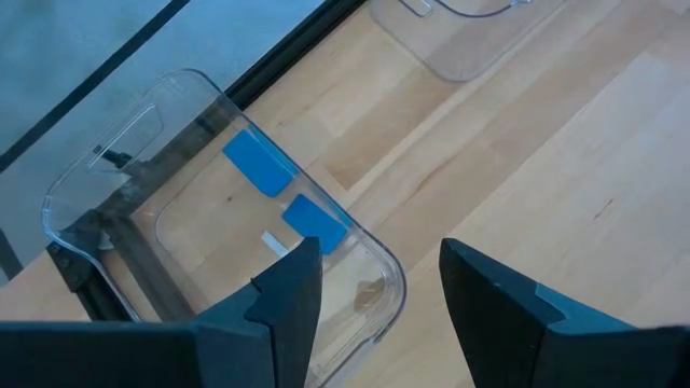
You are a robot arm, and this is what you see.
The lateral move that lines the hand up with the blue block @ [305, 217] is 5.1 centimeters to the left.
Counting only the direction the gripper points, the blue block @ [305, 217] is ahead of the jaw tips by 20.9 centimeters.
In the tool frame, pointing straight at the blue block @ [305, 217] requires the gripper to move down.
